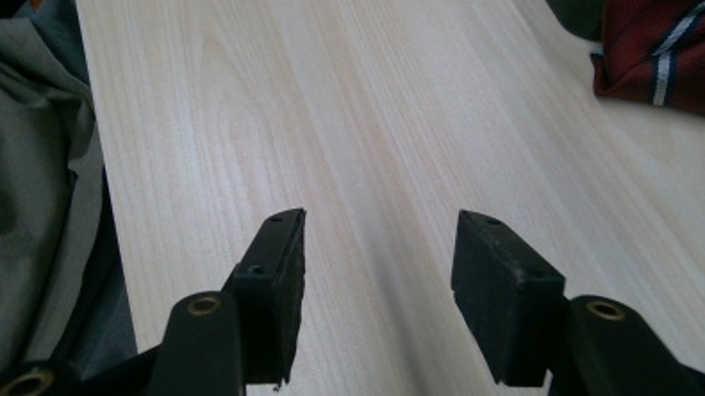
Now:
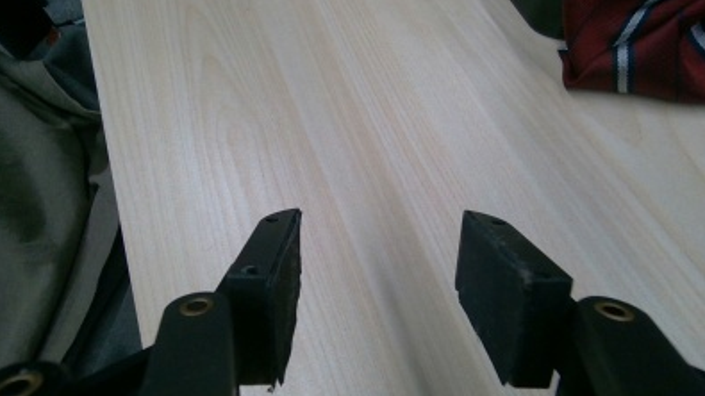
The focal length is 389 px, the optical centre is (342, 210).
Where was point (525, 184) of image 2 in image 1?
[547, 200]
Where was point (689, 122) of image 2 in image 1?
out of view
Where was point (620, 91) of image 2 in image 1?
[655, 104]
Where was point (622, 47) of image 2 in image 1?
[663, 57]
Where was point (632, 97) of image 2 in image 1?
[667, 110]
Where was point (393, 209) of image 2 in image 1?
[406, 219]
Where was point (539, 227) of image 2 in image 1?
[559, 247]
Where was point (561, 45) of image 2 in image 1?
[594, 48]
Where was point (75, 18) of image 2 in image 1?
out of view
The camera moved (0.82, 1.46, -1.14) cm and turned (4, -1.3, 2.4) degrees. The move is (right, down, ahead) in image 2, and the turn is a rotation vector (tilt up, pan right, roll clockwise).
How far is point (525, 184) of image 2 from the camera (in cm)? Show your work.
In image 1: (547, 200)
Lens distortion: small
Without the rotation = (547, 200) rotated by (-4, 1.3, -2.4) degrees = (558, 218)
Disparity in y = 218 − 184 = 34 px
Pixels from centre = 218 − 210 = 8 px
Depth = (focal length × move down − pixels from centre × move ahead) / disparity = (389 × 1.46 − 8 × (-1.14)) / 34 = (567.94 − (-9.12)) / 34 = 577.06 / 34 = 17.0 cm
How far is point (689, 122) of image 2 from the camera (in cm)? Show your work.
In image 1: out of view, so can't triangulate
Depth ≈ 16.7 cm
